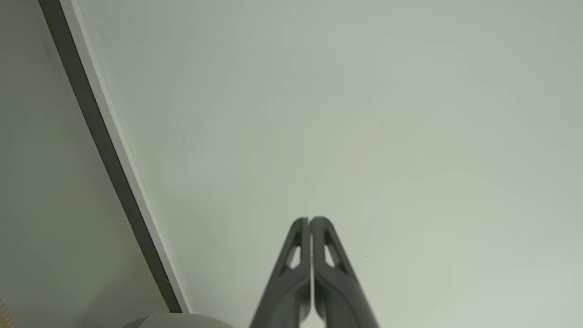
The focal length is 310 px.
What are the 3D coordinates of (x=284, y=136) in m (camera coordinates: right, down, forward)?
(-0.013, -0.056, 0.659)

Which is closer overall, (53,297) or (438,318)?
(53,297)

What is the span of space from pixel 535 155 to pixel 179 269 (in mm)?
918

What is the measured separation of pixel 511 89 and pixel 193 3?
1.943ft

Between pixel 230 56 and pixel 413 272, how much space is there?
26.93 inches

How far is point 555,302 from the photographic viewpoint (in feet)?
2.598

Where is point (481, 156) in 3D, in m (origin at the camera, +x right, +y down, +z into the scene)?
(0.397, -0.017, 0.634)

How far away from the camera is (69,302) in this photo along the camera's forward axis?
59.1 cm

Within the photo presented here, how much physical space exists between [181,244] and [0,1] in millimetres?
589

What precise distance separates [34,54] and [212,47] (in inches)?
12.28

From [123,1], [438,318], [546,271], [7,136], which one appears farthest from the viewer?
[438,318]

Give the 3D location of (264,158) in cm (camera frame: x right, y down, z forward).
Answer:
(-5.9, -1.1, 68.6)

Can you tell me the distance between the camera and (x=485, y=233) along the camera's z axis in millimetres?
717

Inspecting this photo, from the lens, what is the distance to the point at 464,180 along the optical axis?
2.173ft

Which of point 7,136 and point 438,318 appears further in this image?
point 438,318

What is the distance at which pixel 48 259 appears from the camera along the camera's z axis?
0.559 meters

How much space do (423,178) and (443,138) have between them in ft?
0.318

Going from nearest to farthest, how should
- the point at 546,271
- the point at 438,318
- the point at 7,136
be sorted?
the point at 7,136, the point at 546,271, the point at 438,318

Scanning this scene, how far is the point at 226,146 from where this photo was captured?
2.231 ft

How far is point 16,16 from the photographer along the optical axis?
542 millimetres

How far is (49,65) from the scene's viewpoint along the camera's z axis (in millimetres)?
600

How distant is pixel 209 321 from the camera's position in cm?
65.1

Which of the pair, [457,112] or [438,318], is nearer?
[457,112]
